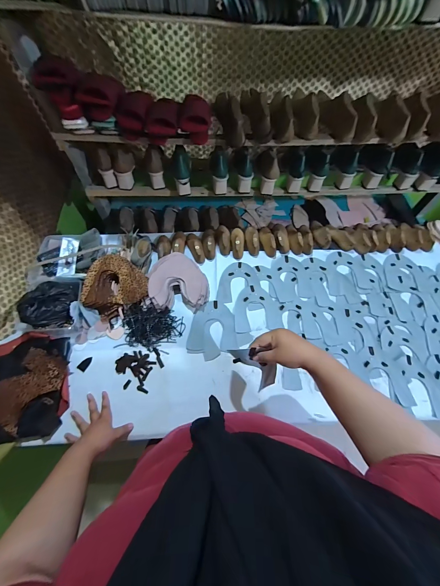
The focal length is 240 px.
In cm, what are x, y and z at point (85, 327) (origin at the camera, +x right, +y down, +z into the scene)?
(-41.6, 10.7, 74.0)

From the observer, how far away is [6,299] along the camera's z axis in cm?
74.9

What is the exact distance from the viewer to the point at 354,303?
0.80 m

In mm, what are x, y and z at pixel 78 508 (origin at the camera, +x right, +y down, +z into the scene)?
(-236, 360, 399)

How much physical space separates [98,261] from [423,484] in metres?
0.84

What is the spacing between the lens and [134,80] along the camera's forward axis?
89.0 cm

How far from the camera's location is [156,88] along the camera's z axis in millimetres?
912

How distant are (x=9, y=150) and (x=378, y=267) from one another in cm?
132.7

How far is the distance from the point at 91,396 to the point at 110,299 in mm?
270

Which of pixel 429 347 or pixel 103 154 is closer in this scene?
pixel 429 347

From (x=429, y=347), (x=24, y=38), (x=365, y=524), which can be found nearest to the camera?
(x=365, y=524)

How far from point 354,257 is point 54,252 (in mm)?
1075

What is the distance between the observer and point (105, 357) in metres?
0.69

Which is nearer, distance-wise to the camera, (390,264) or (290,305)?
(290,305)

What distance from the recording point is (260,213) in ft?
3.97

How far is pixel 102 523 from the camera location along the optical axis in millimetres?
250

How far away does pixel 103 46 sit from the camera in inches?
31.63

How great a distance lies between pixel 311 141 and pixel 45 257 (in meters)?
0.93

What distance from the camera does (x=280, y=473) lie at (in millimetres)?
233

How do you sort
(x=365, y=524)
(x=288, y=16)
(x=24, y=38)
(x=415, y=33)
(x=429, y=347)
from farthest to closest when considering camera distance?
1. (x=415, y=33)
2. (x=429, y=347)
3. (x=24, y=38)
4. (x=288, y=16)
5. (x=365, y=524)

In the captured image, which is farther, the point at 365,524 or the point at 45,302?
the point at 45,302

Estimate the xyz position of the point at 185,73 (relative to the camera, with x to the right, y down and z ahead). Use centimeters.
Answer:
(-12.7, -81.0, 88.0)

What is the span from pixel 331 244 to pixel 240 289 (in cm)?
41.6
